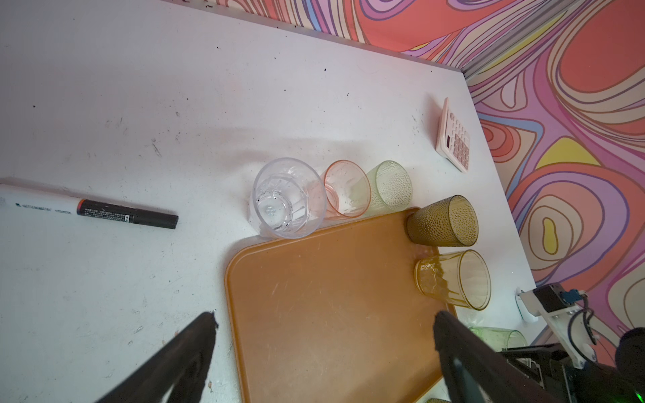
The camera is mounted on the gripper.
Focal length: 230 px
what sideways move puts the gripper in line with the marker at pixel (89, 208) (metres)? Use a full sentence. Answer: Centering the tool tip on the marker at pixel (89, 208) calls for a sideways translation of 0.226 metres left.
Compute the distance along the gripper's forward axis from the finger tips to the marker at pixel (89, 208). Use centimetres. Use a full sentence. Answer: Measured along the approach axis, the fingertips are short of the marker at pixel (89, 208) by 13.3 centimetres.
